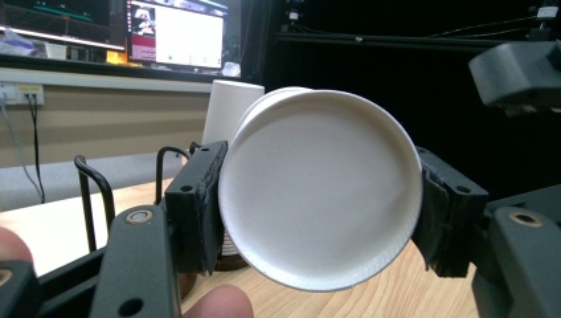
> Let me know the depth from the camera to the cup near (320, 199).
3 inches.
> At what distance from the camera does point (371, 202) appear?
3 inches.
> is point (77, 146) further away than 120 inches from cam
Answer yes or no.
No.
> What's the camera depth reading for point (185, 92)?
65 inches.
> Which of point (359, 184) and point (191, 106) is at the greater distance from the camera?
Point (191, 106).
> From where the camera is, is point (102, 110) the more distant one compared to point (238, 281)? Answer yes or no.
Yes.
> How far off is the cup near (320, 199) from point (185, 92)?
67 inches.
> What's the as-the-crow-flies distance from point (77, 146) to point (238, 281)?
55 inches.
